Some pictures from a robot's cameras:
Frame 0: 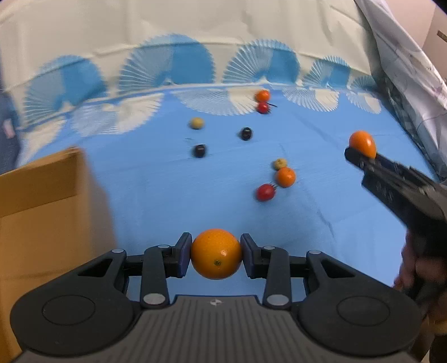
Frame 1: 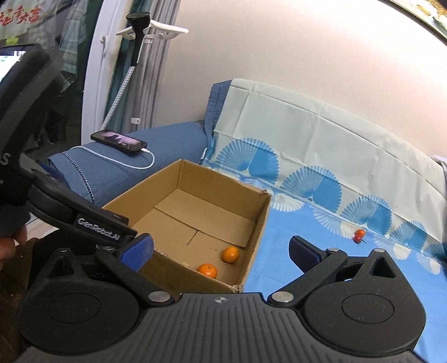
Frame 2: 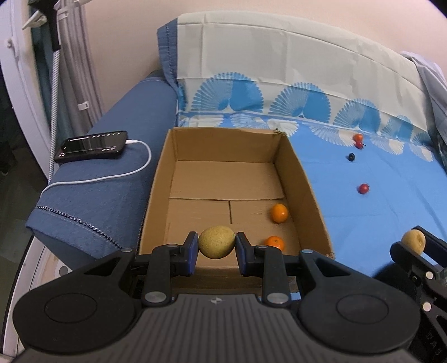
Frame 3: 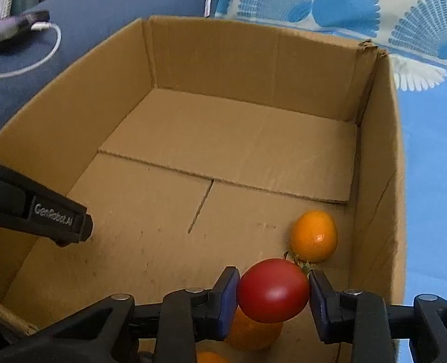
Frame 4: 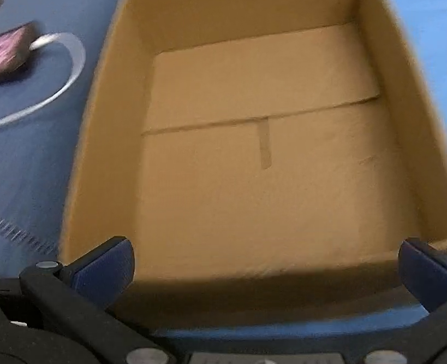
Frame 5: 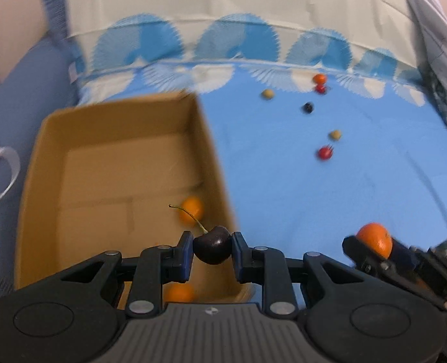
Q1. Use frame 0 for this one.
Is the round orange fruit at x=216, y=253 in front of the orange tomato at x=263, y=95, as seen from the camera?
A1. yes

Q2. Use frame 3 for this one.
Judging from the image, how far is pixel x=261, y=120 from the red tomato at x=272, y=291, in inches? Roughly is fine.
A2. 11 in

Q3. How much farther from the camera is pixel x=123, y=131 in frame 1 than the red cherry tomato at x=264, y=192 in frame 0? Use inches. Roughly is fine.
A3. 24 in

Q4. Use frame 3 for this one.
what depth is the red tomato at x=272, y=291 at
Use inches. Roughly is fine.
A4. 5 in

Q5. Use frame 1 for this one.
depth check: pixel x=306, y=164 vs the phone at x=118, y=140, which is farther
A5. pixel x=306, y=164

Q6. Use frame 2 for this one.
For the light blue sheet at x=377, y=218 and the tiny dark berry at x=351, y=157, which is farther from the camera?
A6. the tiny dark berry

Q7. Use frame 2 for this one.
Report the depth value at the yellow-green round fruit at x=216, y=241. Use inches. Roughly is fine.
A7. 5 in

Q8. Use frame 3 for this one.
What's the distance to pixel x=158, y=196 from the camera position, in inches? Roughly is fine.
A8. 12 in

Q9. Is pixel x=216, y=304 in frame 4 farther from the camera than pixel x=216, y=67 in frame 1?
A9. no

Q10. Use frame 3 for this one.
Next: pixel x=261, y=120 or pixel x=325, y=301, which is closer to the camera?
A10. pixel x=325, y=301

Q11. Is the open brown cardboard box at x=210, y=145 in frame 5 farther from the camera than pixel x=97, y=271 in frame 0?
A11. yes

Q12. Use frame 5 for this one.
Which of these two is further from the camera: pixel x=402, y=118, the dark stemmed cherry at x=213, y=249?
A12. pixel x=402, y=118

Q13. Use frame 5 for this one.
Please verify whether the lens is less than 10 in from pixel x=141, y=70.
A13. no

